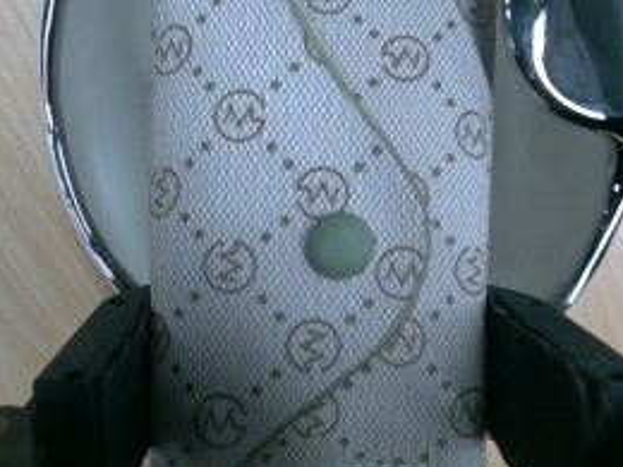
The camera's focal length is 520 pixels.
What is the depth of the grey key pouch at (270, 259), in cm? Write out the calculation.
Real span ≈ 5.4 cm
Edges: (152, 259), (485, 259)
Apparent span = 485 - 152 = 333 px
Depth = focal length × real span / apparent span = 520 × 5.4 / 333 = 8.4 cm
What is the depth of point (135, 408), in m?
0.078
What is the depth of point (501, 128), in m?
0.130
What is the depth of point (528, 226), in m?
0.126
